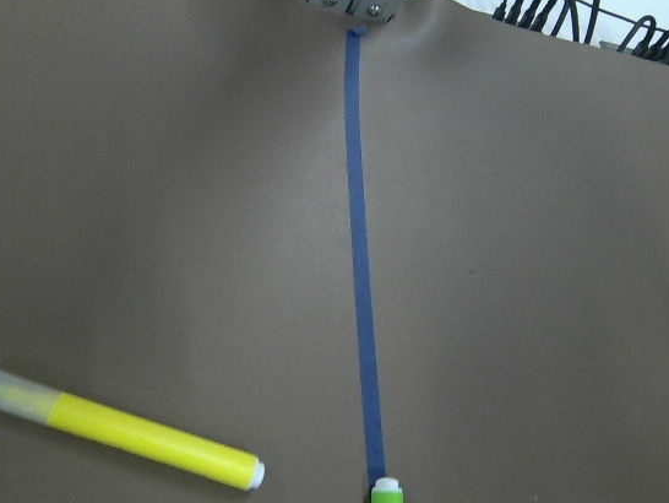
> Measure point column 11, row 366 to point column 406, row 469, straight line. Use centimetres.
I get 20.0 centimetres.
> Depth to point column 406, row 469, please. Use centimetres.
Maybe 29.9 centimetres.
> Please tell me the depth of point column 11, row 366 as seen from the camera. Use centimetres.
About 25.5 centimetres.
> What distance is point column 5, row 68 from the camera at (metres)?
That's 0.304 metres.
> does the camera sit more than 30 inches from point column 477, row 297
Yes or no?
No.
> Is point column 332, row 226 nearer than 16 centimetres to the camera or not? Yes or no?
No.
